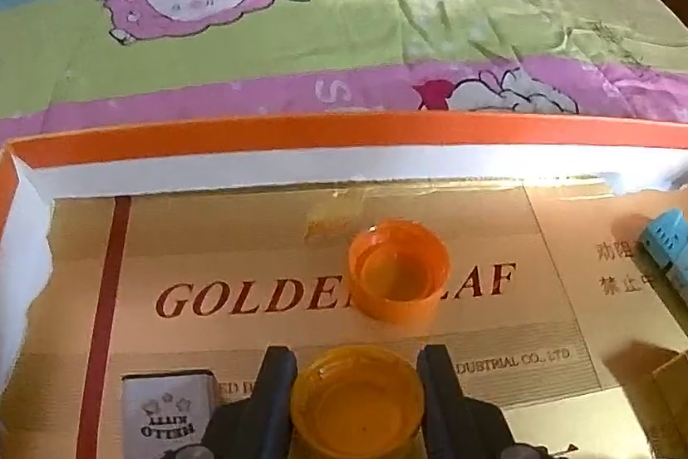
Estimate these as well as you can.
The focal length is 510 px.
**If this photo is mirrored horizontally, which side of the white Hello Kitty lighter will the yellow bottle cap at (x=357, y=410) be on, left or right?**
Left

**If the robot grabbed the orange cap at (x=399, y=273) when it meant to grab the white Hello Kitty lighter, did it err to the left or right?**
Right

